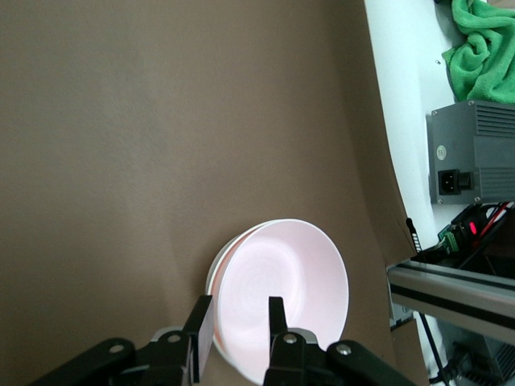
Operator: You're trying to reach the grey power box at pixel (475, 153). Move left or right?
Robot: Right.
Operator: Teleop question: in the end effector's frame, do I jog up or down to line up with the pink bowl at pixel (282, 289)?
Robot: It's down.
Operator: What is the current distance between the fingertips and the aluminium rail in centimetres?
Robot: My estimate: 20.6 centimeters.
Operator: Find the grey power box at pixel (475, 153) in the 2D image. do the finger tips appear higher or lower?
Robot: The finger tips are lower in the 2D image.
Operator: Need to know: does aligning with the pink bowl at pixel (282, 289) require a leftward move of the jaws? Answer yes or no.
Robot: no
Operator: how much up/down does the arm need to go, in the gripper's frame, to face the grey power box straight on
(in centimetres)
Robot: That's 9.4 centimeters up, gripper frame.
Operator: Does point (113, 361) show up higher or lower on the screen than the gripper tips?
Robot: In the image, point (113, 361) appears lower than the gripper tips.
